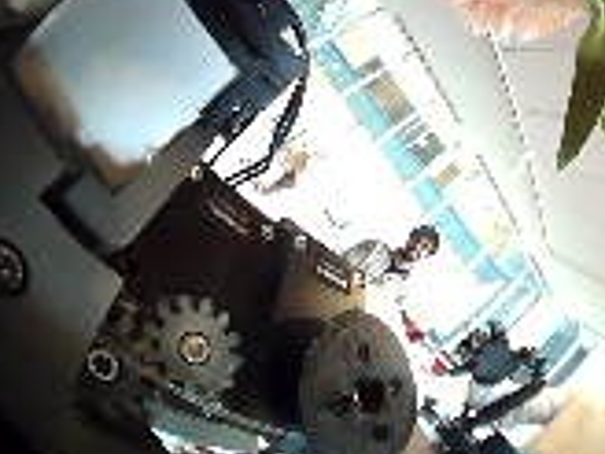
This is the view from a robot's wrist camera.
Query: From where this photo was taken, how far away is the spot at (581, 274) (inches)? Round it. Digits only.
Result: 104
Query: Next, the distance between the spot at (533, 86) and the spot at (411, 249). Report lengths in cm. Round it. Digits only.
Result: 144
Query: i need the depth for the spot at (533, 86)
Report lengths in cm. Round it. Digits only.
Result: 137
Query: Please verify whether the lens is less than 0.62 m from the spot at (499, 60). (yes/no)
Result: no
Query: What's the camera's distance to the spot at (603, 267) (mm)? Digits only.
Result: 2107
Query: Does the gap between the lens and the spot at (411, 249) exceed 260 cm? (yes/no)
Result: no
